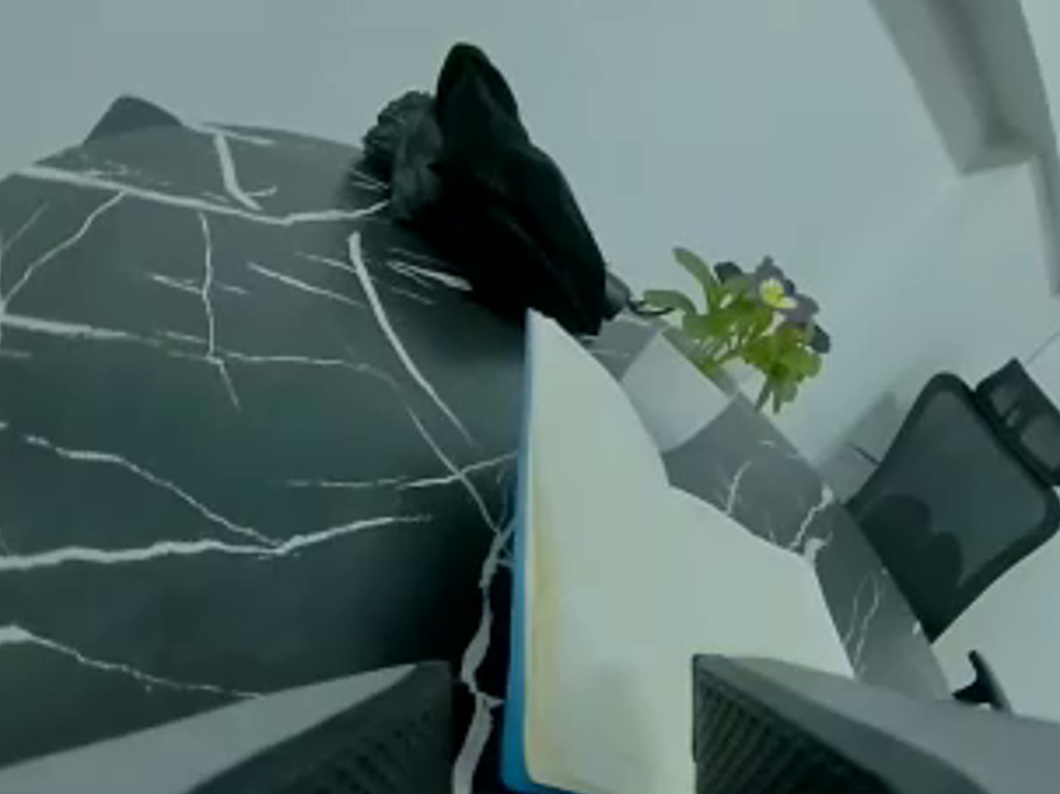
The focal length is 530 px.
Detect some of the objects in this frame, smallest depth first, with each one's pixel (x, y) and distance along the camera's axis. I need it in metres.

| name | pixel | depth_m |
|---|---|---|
| green potted plant | [757, 334] | 0.304 |
| black cloth bag | [460, 166] | 0.343 |

